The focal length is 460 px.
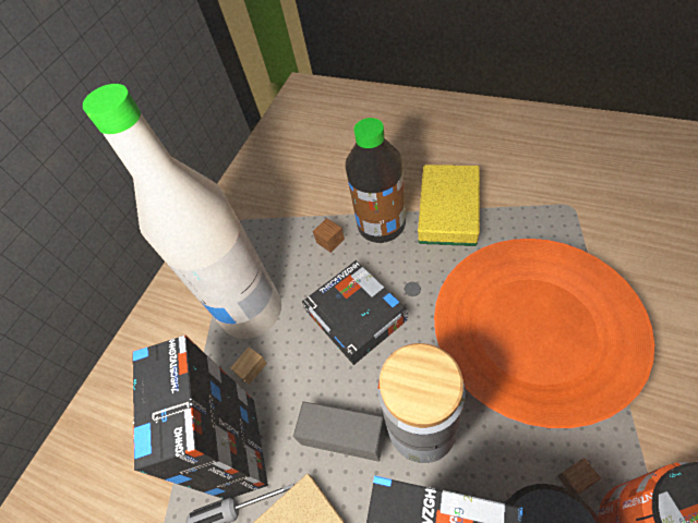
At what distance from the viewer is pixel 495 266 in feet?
1.719

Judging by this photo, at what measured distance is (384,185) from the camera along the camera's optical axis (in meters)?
0.493

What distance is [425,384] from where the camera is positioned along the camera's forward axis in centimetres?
33.3

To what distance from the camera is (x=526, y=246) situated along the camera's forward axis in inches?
20.70

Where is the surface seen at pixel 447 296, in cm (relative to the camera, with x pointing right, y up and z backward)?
(10.8, -3.8, -50.6)

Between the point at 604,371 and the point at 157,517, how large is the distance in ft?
1.477

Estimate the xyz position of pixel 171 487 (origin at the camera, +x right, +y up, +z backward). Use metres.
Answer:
(-0.173, -0.221, -0.455)

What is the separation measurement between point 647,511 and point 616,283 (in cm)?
24.5

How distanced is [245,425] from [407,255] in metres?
0.265

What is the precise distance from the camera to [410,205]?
1.982 feet

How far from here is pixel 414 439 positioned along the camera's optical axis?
352mm

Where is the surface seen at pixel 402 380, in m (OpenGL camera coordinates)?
(0.040, -0.086, -0.336)

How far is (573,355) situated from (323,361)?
0.256 m

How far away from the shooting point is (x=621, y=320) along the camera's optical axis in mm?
469

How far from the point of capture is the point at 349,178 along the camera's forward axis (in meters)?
0.502

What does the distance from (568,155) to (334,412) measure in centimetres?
45.1

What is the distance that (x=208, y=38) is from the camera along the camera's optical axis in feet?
2.653
